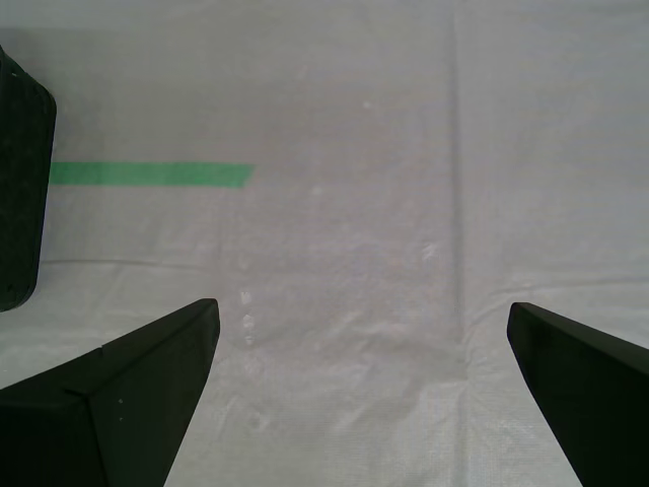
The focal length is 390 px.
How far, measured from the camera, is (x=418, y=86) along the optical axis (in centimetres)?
32.0

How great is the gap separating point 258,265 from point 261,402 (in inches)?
3.97

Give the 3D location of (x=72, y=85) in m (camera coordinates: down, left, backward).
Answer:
(-0.129, 0.209, -0.312)

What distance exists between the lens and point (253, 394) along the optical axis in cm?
28.7

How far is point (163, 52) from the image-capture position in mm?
317

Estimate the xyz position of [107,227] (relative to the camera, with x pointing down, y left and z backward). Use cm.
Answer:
(-1.4, 17.2, -30.0)

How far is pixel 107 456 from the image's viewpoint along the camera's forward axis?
62 mm

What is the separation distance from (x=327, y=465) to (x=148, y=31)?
36.8 centimetres

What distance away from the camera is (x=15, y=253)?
0.887 ft

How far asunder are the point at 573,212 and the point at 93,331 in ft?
1.254

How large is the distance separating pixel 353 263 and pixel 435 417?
0.424 ft

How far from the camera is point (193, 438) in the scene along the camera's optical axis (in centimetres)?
28.2

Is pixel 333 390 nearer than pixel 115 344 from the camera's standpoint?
No

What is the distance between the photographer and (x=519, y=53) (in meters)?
0.326

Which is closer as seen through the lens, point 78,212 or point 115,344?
point 115,344

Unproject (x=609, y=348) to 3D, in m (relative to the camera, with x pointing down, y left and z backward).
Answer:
(0.020, -0.054, -0.076)

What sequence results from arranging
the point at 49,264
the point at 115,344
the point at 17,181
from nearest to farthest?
the point at 115,344, the point at 17,181, the point at 49,264

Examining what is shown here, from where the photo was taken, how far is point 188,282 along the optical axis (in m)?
0.296

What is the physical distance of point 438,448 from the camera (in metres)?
0.286

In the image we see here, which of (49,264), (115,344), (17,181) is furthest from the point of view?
(49,264)

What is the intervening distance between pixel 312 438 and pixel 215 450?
0.232ft

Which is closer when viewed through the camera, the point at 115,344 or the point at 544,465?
the point at 115,344

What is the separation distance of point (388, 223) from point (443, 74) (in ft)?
0.440
